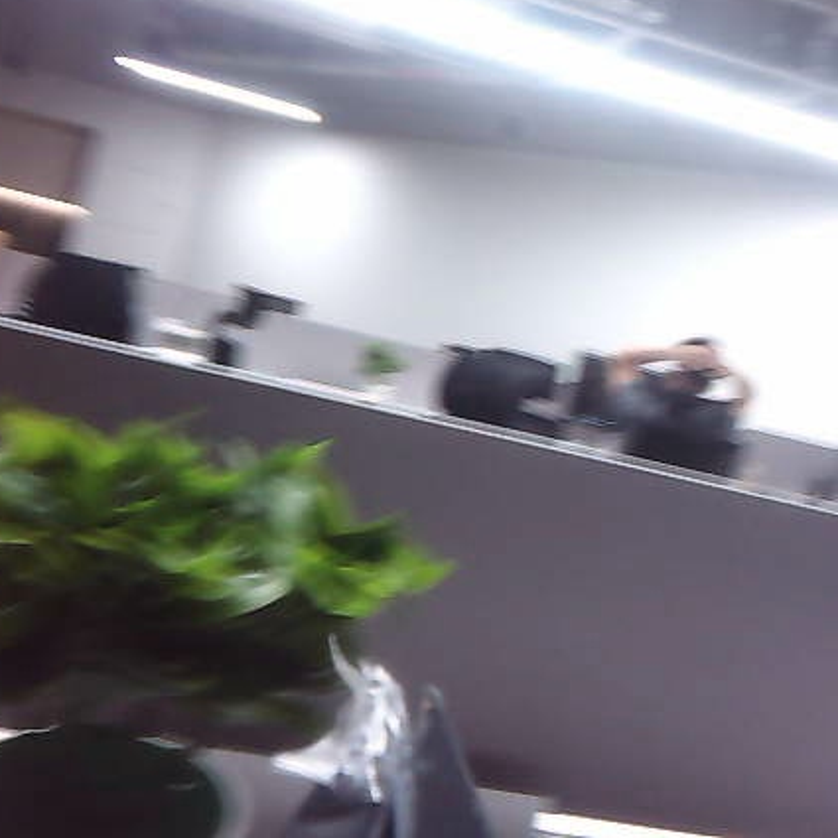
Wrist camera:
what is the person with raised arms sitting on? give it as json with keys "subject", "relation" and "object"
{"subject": "person", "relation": "on", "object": "chair"}
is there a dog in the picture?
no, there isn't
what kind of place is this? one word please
office
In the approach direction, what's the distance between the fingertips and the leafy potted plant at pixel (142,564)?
approximately 22.5 cm
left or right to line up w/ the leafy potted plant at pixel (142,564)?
left
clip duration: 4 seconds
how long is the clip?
the clip is 4 seconds long.
